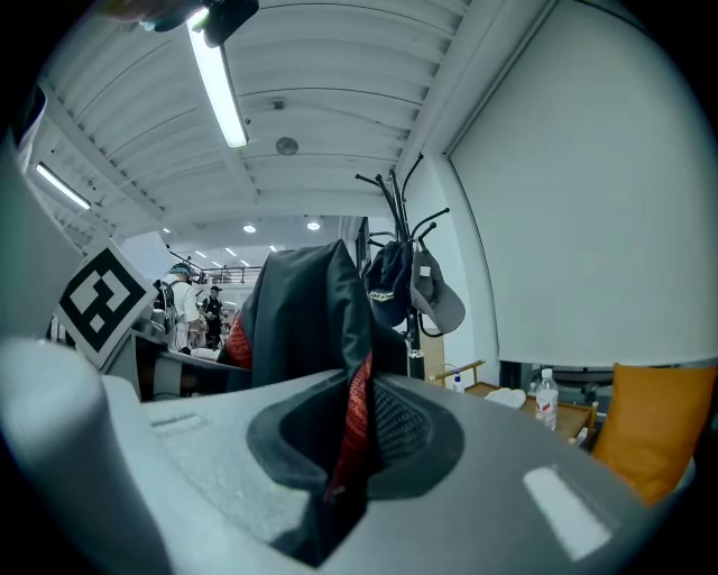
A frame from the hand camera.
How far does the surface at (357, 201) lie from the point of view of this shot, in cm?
about 232 cm
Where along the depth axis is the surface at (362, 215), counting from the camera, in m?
about 2.41 m
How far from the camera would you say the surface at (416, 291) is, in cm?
about 46 cm
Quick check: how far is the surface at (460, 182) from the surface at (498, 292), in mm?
about 1007 mm
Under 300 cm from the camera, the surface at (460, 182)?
yep
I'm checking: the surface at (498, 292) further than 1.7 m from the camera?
nope
